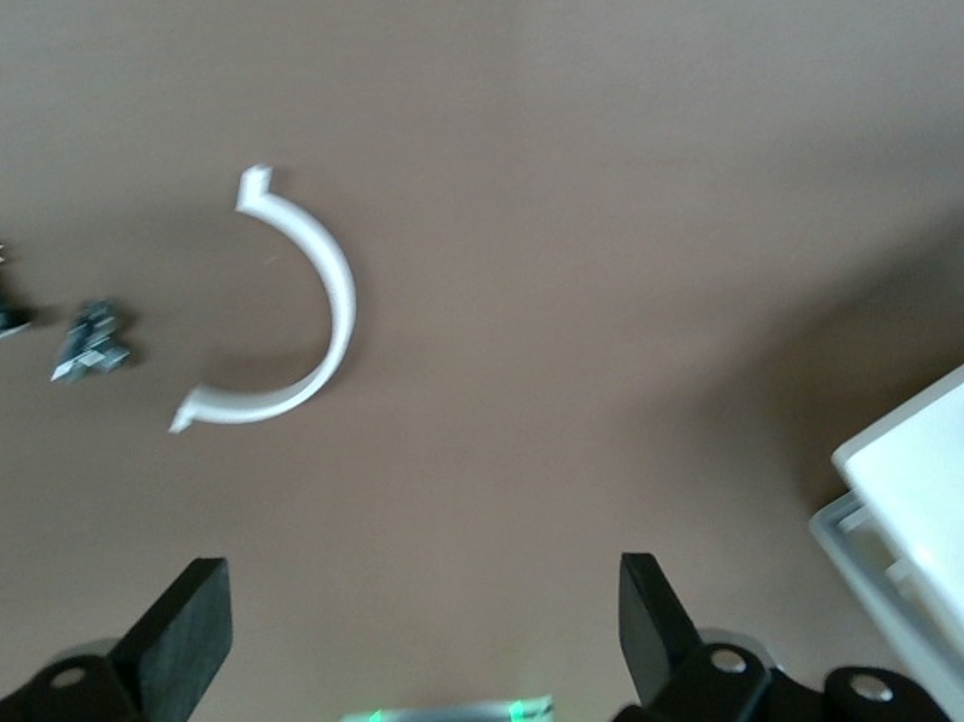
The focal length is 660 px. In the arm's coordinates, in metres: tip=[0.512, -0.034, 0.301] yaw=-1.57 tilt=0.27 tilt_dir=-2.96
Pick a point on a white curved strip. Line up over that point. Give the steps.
White curved strip: at (217, 406)
Where the gripper would land: (431, 256)
Gap right in the picture: about -0.157 m
Gap up in the picture: about -0.102 m
Picture right, in the arm's axes = (cos(yaw), sin(yaw)) = (cos(-1.57), sin(-1.57)) = (0.001, -1.000)
Picture up, in the arm's axes = (-sin(yaw), cos(yaw)) = (1.000, 0.001)
Move = gap right * picture right + gap up * picture up = -0.157 * (0.001, -1.000) + (-0.102) * (1.000, 0.001) = (-0.102, 0.157) m
New position = tip + move = (0.512, -0.034) + (-0.102, 0.157) = (0.410, 0.123) m
Length of the move = sqrt((-0.102)^2 + 0.157^2) = 0.187 m
Lined up already (within 0.02 m)? 0.187 >= 0.02, so no
